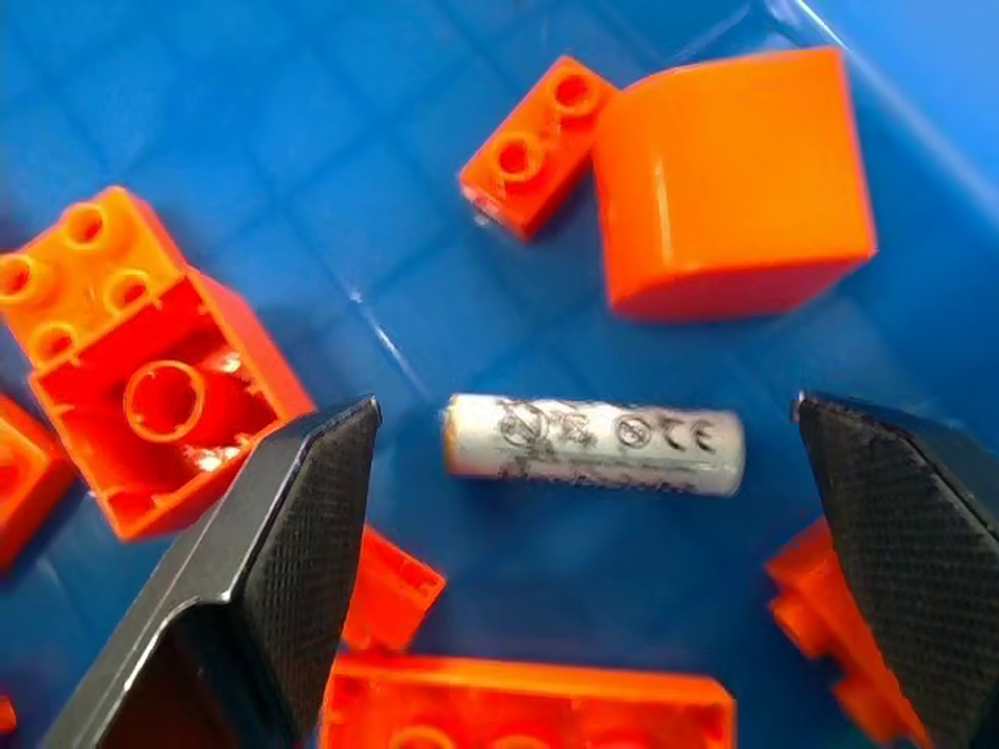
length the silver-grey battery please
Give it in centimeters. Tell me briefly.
Looks like 4.8 cm.
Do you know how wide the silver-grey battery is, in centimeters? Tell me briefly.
1.3 cm
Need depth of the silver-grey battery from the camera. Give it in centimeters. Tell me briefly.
It's 9.9 cm away.
